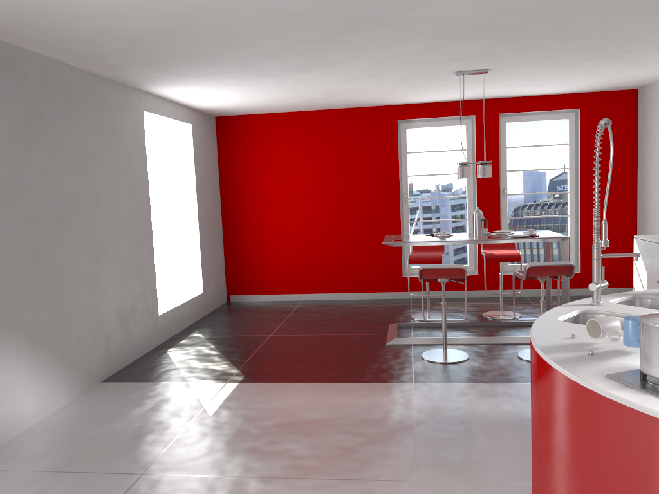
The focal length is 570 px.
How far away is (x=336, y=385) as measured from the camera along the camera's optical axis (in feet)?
14.6

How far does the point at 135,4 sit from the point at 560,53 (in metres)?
3.52

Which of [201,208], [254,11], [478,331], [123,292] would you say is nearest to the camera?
[254,11]

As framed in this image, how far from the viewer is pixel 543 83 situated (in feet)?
20.9

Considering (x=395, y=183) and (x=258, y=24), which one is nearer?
(x=258, y=24)

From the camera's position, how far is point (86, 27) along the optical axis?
3.56 metres

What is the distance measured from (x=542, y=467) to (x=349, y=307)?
5185 millimetres

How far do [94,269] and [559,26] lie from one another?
4058 millimetres

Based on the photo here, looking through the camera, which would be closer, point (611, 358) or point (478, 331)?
point (611, 358)

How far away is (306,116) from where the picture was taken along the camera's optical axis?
772 cm

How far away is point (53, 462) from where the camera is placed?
3.37 m

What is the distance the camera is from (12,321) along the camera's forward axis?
12.4 ft

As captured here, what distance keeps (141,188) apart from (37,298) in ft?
6.21

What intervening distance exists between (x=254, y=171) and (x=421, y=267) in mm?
3785

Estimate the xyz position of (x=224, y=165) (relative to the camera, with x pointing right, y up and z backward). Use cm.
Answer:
(-146, 113, -794)

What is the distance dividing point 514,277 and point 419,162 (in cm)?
303

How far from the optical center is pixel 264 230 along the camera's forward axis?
26.1 feet

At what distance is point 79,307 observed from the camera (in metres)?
4.53

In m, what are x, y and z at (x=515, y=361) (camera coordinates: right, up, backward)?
(1.58, -0.98, -4.84)

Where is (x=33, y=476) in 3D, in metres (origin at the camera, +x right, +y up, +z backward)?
(-1.66, -1.29, -3.20)

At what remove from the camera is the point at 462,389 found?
425cm

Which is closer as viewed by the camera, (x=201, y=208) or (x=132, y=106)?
(x=132, y=106)

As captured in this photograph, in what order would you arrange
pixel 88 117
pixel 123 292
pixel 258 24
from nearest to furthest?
pixel 258 24
pixel 88 117
pixel 123 292
